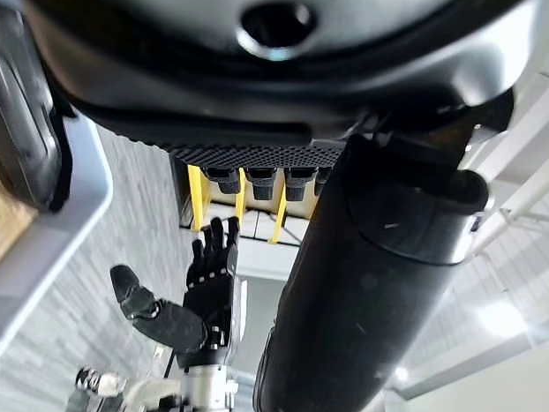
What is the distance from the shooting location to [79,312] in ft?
4.205

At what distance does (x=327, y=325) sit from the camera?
0.250 feet

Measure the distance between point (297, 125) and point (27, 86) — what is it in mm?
457

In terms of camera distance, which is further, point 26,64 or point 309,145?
point 26,64

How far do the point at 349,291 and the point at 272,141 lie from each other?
0.146 feet

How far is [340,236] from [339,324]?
2.6 centimetres

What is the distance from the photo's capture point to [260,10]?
47 millimetres

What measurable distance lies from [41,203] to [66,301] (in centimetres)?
97.0

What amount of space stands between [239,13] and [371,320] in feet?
0.252

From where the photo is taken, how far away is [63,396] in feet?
4.045

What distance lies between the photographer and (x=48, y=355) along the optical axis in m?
1.094

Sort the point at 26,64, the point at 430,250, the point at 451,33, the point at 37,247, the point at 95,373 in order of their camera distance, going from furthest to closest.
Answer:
the point at 95,373
the point at 37,247
the point at 26,64
the point at 430,250
the point at 451,33

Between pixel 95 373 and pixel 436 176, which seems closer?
pixel 436 176

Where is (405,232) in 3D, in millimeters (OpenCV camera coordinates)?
(32, 7, 64)

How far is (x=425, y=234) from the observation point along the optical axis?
0.209 ft

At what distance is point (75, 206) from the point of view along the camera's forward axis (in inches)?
19.77

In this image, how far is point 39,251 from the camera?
43.0 cm

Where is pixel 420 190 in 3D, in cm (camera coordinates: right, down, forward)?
(3.4, -0.4, 6.1)

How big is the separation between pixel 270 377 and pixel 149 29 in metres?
0.108

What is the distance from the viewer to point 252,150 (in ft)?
0.258

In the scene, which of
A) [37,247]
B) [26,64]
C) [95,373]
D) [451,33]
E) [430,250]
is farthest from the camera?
[95,373]

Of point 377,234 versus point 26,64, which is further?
point 26,64

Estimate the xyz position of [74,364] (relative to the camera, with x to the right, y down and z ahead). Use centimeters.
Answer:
(-95.8, 76.3, 128.8)
